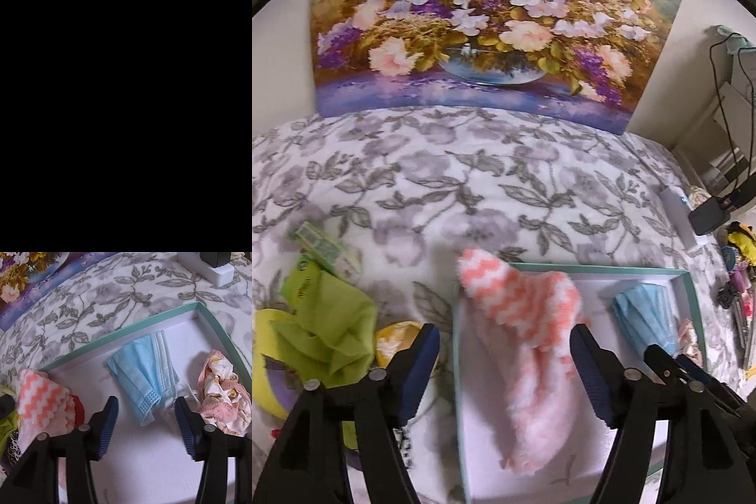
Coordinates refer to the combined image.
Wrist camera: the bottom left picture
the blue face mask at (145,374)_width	0.06m
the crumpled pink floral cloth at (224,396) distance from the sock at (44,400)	0.19m
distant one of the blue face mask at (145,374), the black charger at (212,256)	the black charger
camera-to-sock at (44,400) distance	0.14m
